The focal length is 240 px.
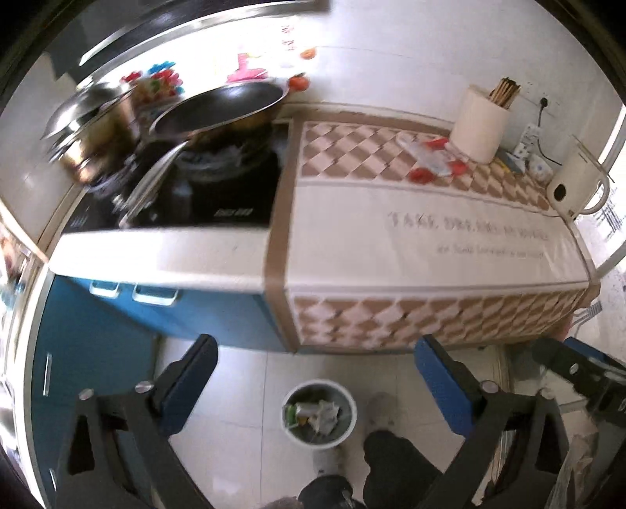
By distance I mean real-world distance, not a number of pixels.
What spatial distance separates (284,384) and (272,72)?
115.5 cm

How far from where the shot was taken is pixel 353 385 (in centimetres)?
93.4

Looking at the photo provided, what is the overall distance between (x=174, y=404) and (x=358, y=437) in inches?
41.10

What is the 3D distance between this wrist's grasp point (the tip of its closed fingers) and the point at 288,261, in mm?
230

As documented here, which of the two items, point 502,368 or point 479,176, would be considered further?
point 502,368

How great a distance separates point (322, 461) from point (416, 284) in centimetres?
91.5

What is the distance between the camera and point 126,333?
73.4cm

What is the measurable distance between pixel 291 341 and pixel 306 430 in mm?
441

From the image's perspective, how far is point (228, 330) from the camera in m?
0.657

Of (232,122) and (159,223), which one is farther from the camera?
(159,223)

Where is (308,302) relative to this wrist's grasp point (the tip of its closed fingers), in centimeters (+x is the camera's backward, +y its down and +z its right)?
(-24.0, 2.4, -0.7)

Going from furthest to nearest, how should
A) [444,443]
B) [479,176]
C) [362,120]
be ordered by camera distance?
[444,443] → [362,120] → [479,176]

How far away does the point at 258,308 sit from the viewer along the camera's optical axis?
44.3 cm

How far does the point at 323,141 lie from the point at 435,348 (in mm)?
563

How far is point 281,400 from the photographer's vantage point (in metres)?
0.905

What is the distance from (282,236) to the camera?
375 mm

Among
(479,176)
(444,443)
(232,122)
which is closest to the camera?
(232,122)

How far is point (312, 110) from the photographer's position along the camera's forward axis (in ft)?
1.977

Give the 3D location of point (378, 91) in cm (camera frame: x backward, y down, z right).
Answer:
(-54.3, -50.6, 19.2)

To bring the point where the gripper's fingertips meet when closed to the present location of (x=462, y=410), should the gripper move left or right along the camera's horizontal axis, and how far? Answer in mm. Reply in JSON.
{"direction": "right", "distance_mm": 52}

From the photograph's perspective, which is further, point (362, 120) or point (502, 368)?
point (502, 368)

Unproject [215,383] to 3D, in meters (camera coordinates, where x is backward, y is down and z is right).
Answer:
(-0.932, 0.547, -0.449)

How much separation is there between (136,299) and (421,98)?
93.6 cm

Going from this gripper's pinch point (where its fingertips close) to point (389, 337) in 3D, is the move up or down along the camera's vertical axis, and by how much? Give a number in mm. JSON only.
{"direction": "down", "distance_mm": 126}

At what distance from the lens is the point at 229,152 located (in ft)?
1.350

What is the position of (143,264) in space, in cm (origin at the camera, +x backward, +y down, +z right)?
(-35.6, -0.1, -31.1)

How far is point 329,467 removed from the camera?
2.407 feet
